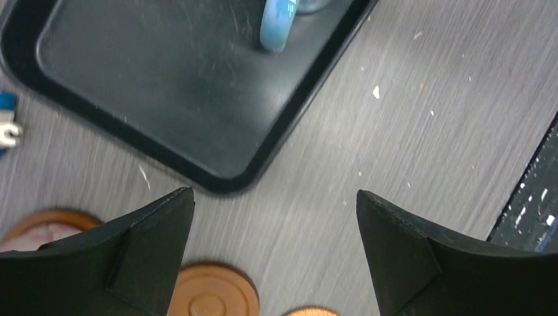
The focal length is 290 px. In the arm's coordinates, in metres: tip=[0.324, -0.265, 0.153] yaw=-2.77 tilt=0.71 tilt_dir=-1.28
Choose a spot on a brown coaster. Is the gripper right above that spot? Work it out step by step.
Brown coaster: at (214, 289)
Going straight down, the gripper lands at: (268, 159)
Offset right in the picture ≈ -0.057 m
Offset up in the picture ≈ -0.142 m
Picture right, in the arm's axes = (cos(yaw), sin(yaw)) = (cos(-2.77), sin(-2.77)) = (-0.932, -0.363)
Picture up, in the arm's axes = (-sin(yaw), cos(yaw)) = (0.363, -0.932)
Move = offset right × picture right + offset up × picture up = -0.057 × (-0.932, -0.363) + (-0.142) × (0.363, -0.932) = (0.002, 0.153) m
Goal = tip + move = (0.324, -0.265) + (0.002, 0.153) = (0.326, -0.112) m
Length of the move = √(0.002² + 0.153²) = 0.153 m
Lined up (within 0.02 m)? 0.153 ≥ 0.02, so no
